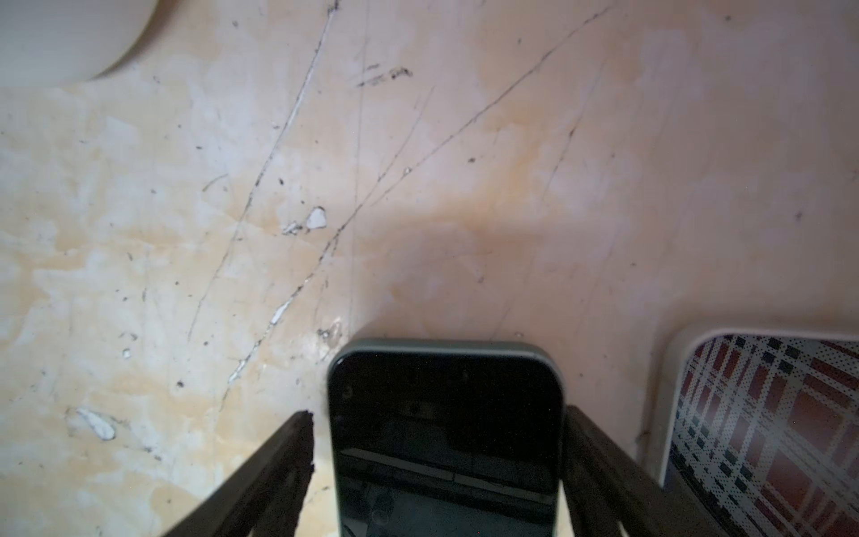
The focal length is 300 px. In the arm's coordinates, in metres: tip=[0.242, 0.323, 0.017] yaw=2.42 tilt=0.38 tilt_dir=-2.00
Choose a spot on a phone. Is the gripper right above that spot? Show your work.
Phone: at (446, 465)
Going straight down, the gripper lands at: (434, 435)
Error right in the image ≈ 0.004 m
Error up in the image ≈ -0.008 m
Image right, in the arm's axes = (cos(yaw), sin(yaw)) = (cos(2.42), sin(2.42)) = (-0.751, 0.661)
Image up, in the arm's axes = (-sin(yaw), cos(yaw)) = (-0.661, -0.751)
Move = error right × image right + error up × image up = 0.004 × (-0.751, 0.661) + (-0.008) × (-0.661, -0.751) = (0.002, 0.009) m
New position = tip + move = (0.242, 0.323) + (0.002, 0.009) = (0.244, 0.332) m
Length of the move = √(0.002² + 0.009²) = 0.009 m
Lined up (within 0.02 m)? 0.009 < 0.02, so yes
